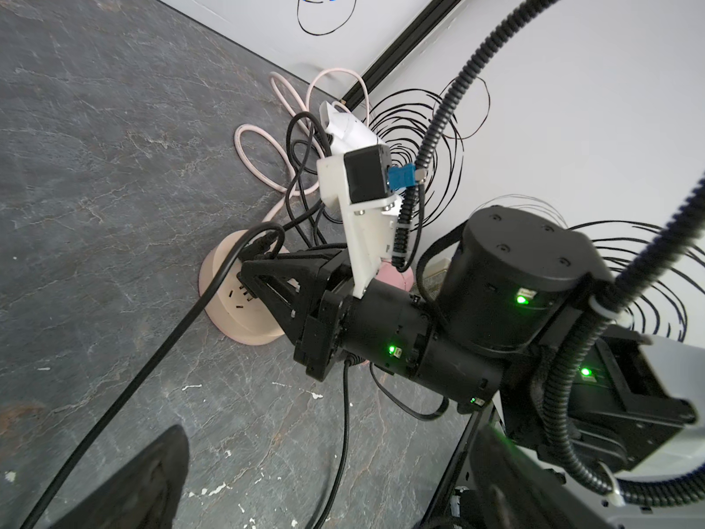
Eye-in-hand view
- dist pixel x=613, y=467 to pixel x=662, y=143 (inches): 21.7
- pixel x=195, y=143 depth (from camera) (inches): 13.1
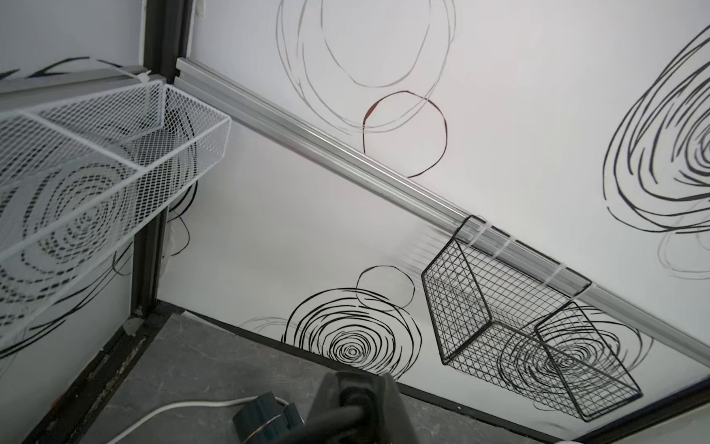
- dist pixel x=350, y=96 to pixel x=441, y=30 (inches): 5.0
- pixel x=375, y=440 depth (from camera) (inches): 3.1
